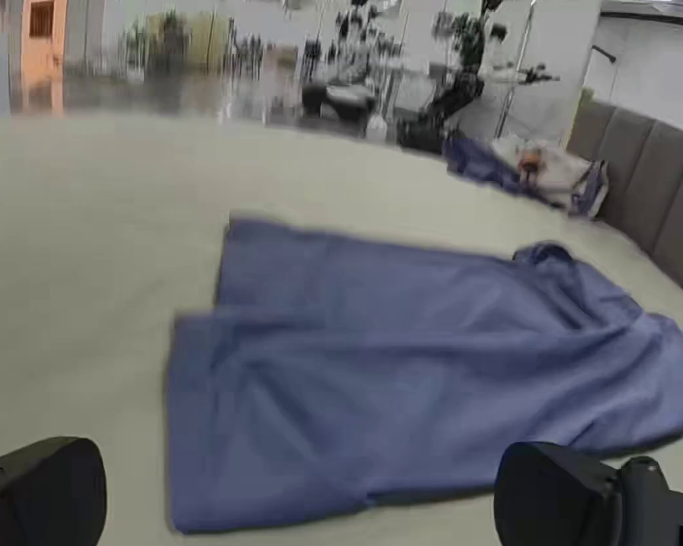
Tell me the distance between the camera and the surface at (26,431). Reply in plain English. I'd estimate 12.2 centimetres.
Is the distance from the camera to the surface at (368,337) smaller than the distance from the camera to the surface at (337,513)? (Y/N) N
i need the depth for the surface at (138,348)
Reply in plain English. The camera is 18.5 centimetres from the surface at (138,348).
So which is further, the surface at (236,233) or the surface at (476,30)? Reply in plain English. The surface at (476,30) sits farther back.
